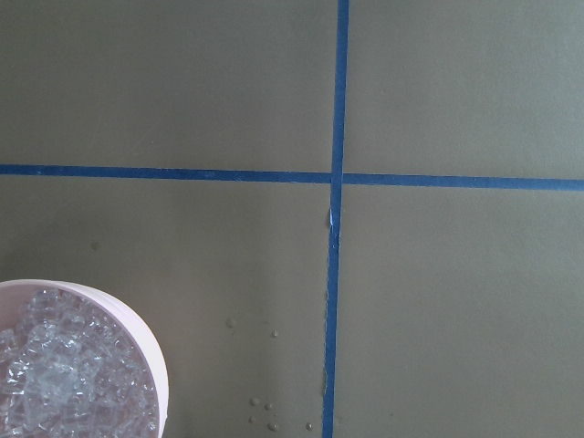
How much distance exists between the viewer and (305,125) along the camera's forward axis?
399 millimetres

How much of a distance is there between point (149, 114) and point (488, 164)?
1.064 feet

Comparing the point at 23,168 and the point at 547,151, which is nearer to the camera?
the point at 547,151

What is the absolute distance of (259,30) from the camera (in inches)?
15.75

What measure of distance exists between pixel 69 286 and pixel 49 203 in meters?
0.134

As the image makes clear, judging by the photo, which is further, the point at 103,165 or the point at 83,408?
the point at 103,165

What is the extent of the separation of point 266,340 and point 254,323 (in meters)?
0.021

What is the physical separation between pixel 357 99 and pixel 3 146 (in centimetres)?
34.9

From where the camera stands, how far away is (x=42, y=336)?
0.370m

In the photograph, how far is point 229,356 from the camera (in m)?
0.405

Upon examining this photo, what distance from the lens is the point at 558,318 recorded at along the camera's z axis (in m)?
0.389

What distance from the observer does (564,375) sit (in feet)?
1.279

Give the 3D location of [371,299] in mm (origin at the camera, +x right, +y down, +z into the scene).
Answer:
(74, 77, 398)

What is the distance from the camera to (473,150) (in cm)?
39.1

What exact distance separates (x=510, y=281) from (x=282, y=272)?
212 mm

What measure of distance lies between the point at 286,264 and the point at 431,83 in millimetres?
216

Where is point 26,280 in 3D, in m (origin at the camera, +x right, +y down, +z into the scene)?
(-0.201, 0.047, 0.316)

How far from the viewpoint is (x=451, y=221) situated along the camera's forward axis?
0.393 m

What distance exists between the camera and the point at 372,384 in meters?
0.399

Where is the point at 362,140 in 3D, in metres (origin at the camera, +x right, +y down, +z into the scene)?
(0.065, -0.073, 0.397)
